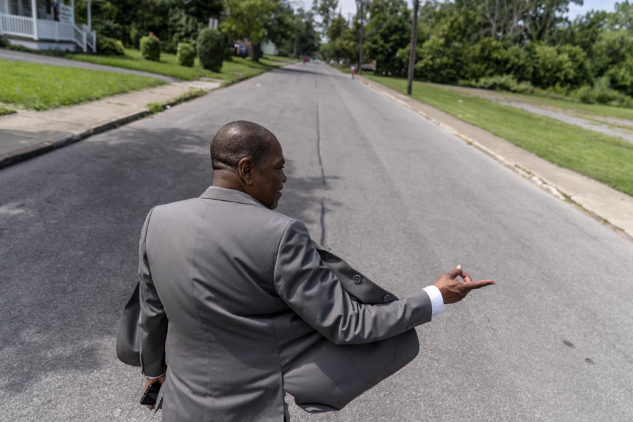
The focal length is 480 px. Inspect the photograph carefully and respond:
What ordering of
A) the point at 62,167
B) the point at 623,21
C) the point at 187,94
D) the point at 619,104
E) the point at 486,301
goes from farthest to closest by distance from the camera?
the point at 623,21 > the point at 619,104 > the point at 187,94 > the point at 62,167 > the point at 486,301

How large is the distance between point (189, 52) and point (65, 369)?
1093 inches

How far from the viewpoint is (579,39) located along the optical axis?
65.4 meters

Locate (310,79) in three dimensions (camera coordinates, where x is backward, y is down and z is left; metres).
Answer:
(-37.55, -10.42, 0.45)

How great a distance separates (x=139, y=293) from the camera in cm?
199

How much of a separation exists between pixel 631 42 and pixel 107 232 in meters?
64.9

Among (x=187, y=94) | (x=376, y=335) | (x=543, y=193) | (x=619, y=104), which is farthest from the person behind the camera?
(x=619, y=104)

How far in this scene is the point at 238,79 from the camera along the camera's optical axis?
25768 mm

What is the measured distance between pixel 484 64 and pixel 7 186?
2320 inches

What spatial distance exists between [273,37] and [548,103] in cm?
2901

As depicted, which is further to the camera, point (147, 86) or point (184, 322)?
point (147, 86)

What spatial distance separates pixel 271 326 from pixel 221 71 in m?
30.1

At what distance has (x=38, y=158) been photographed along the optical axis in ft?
24.6

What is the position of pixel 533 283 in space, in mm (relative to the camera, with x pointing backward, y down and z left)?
(-5096, 778, -2333)

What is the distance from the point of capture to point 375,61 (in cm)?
6520

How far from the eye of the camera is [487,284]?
1944mm

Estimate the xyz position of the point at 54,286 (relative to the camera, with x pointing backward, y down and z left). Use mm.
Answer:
(-3919, 624, 2156)

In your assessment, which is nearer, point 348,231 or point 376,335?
point 376,335

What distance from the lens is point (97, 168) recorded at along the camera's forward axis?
23.8 ft

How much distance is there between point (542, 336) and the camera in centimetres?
409

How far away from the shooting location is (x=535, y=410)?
3177mm

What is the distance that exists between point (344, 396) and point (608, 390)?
275 centimetres

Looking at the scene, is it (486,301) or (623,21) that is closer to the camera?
(486,301)
